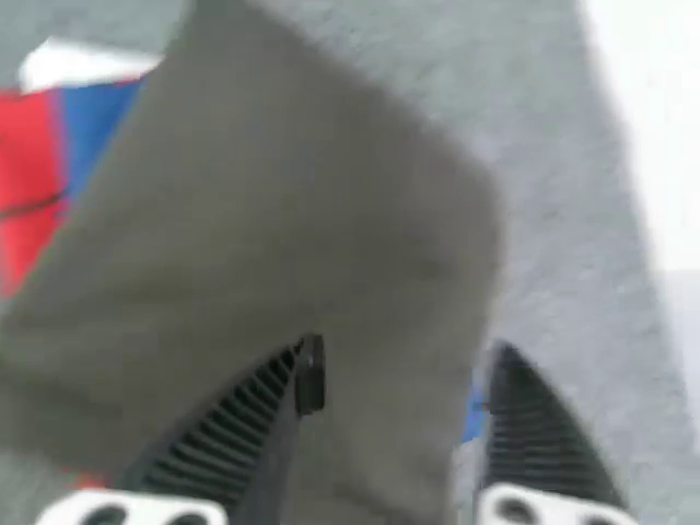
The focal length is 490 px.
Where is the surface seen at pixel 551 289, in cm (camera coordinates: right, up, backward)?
(12.1, -1.7, -31.5)

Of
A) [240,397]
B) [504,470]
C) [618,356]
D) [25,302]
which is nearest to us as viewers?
[504,470]

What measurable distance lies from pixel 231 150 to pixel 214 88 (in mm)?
28

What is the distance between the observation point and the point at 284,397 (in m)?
0.108

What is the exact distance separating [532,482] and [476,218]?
19.9cm

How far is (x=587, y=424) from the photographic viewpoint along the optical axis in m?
0.319

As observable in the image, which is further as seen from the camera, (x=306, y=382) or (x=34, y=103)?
(x=34, y=103)

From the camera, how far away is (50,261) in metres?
0.174

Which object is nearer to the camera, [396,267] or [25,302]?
[25,302]

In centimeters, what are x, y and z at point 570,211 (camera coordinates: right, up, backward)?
(13.8, 3.4, -32.6)

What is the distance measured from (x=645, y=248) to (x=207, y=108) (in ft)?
1.011

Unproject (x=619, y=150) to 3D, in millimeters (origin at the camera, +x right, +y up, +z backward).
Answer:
(182, 80, -349)

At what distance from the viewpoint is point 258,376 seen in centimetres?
11.3

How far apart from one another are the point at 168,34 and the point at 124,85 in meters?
0.047

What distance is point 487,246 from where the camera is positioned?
27.1 centimetres

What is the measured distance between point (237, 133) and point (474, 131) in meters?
0.154

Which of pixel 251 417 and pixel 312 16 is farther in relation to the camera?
pixel 312 16

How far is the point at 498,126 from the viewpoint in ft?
1.011

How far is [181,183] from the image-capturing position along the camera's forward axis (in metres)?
0.195

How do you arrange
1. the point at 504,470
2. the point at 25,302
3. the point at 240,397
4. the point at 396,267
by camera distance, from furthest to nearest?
1. the point at 396,267
2. the point at 25,302
3. the point at 240,397
4. the point at 504,470

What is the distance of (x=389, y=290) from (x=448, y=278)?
3.6 cm

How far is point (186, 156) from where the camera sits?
19.8cm

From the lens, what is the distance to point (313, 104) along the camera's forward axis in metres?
0.228
